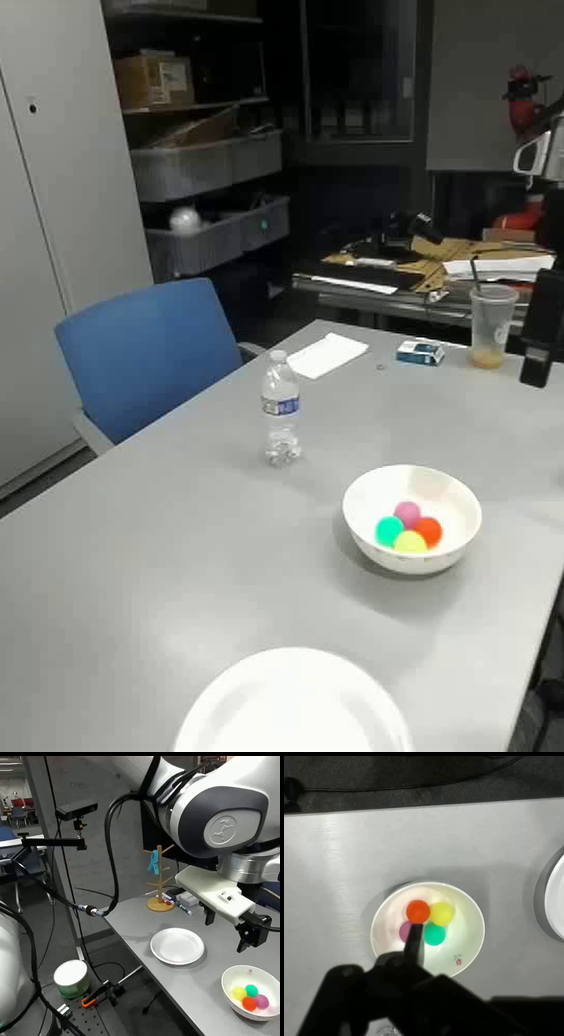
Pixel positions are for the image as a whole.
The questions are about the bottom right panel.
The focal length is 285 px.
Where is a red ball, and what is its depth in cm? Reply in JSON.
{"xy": [418, 911], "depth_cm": 45.5}
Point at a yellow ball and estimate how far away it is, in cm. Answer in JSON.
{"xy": [442, 914], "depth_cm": 46.3}
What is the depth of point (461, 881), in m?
0.493
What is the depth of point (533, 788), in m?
1.144
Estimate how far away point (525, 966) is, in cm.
58.4
